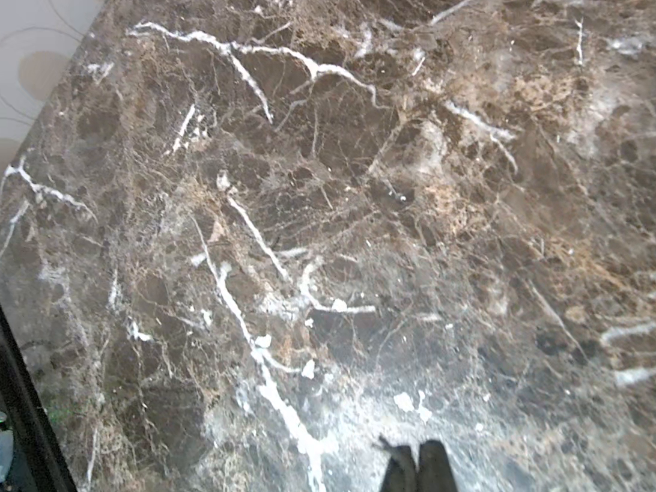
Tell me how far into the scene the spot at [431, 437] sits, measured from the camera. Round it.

0.20 m.

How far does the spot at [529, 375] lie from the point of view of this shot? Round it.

0.18 m.

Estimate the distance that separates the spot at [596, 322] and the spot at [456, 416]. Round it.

0.08 m.

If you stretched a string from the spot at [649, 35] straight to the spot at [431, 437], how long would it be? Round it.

0.22 m.

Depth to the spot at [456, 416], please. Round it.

0.19 m.

